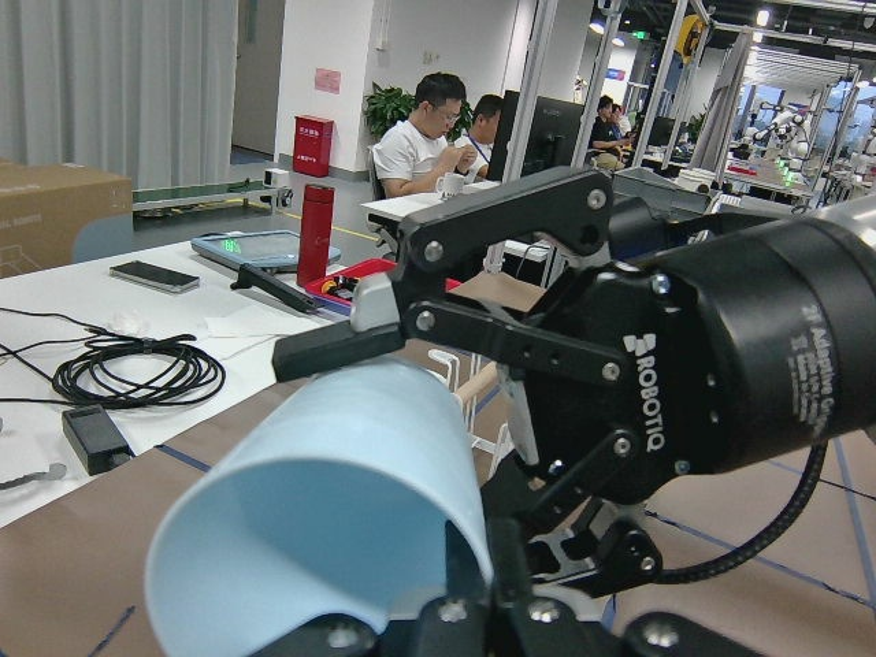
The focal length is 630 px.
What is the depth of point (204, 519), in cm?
16.5
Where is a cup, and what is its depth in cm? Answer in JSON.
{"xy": [320, 519], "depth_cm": 19.3}
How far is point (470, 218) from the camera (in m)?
0.17
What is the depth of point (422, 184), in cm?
261.7
